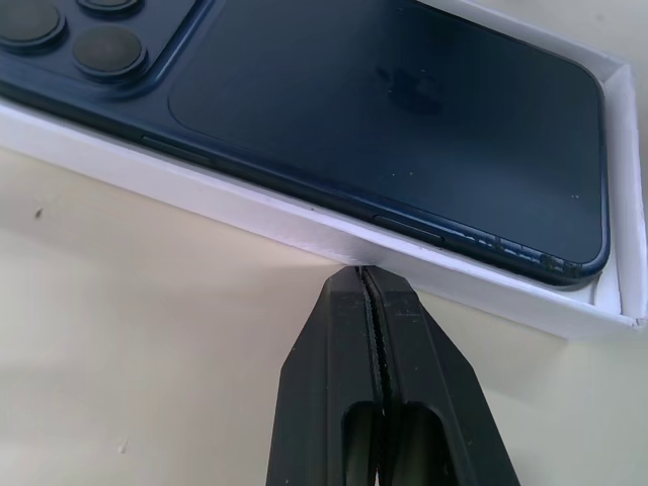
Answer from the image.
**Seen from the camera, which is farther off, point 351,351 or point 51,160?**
point 51,160

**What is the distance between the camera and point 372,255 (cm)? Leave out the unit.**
9.4

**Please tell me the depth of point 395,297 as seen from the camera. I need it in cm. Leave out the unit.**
7.6

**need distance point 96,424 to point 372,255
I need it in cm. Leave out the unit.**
7.0

